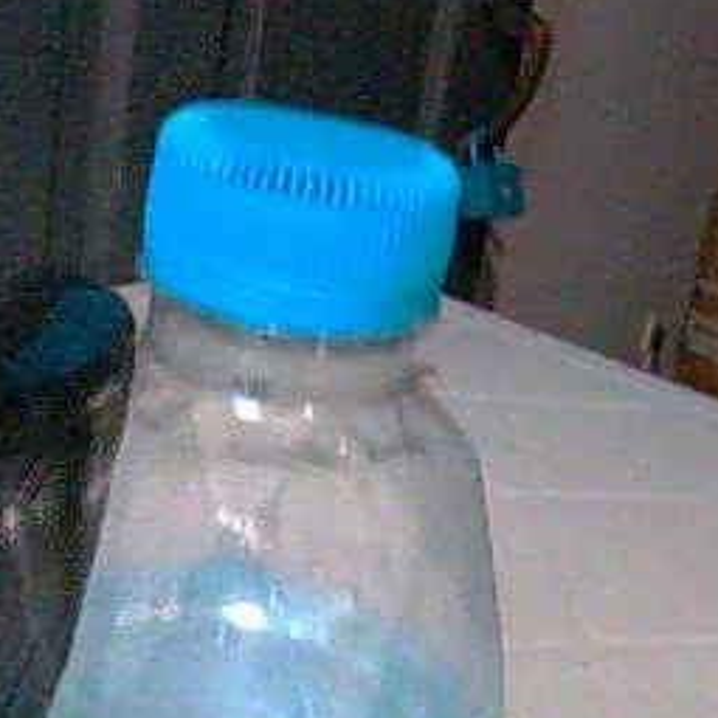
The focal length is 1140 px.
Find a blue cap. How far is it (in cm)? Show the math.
Position in the image: (291, 221)
Endpoints: (150, 194), (448, 254)
Size in pixels = √((448 - 150)² + (254 - 194)²) = 304 px
Real size ≈ 2.8 cm
Depth = focal length · real size / size in pixels = 1140 · 2.8 / 304 = 10.5 cm
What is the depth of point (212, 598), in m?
0.105
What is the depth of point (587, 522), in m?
0.508
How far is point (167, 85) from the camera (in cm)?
64.8
